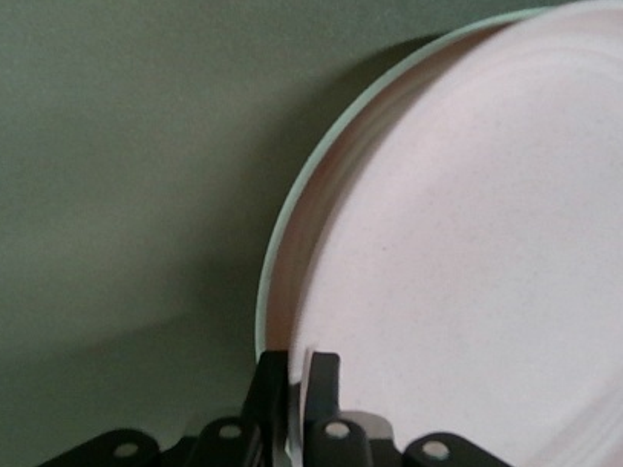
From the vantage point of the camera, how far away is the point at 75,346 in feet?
0.643

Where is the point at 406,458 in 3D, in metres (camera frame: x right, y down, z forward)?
(0.018, 0.043, 0.116)

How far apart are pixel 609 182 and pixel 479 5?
0.249ft

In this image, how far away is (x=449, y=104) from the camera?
0.169 metres

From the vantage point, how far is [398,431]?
20.2 centimetres

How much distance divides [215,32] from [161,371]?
112 millimetres

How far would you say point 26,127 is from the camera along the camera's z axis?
0.172 meters

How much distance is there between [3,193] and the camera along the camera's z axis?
17.6cm

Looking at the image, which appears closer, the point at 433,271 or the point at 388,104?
the point at 388,104

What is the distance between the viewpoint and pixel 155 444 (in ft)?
0.388

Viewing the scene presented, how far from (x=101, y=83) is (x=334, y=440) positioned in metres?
0.120

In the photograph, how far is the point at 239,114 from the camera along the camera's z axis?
18.4 cm

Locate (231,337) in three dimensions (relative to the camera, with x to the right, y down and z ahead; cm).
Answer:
(-2.7, 3.5, 20.7)

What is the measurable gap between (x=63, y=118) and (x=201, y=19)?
5.0 centimetres

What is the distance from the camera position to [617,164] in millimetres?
197

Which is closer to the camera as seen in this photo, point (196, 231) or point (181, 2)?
point (181, 2)

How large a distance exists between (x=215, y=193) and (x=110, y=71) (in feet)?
0.158

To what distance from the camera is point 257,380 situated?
0.485ft

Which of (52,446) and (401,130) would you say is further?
(52,446)

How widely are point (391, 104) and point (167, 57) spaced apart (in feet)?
0.222

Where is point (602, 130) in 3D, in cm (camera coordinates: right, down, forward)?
(9.6, -3.4, 19.0)
